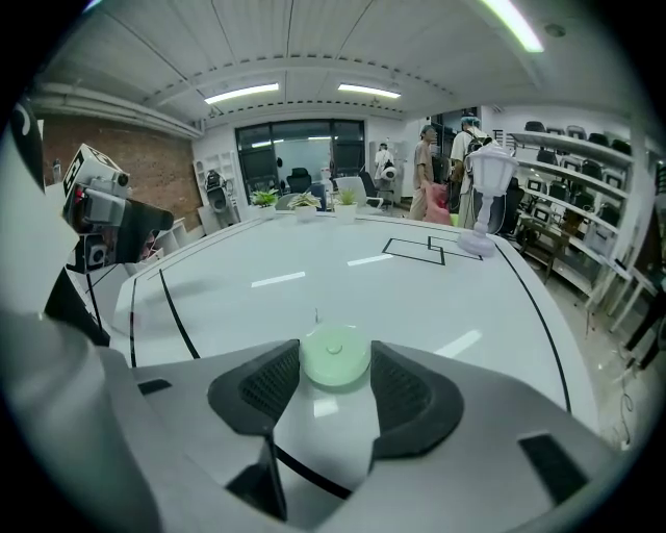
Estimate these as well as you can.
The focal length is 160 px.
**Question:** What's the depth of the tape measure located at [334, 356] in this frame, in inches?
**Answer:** About 4.1 in.

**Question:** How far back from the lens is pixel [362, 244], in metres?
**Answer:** 0.278 m or so.

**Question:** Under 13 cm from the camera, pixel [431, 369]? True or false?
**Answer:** True

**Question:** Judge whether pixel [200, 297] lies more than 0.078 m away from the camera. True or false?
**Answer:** True

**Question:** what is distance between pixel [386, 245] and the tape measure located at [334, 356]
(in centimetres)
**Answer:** approx 21.4 cm

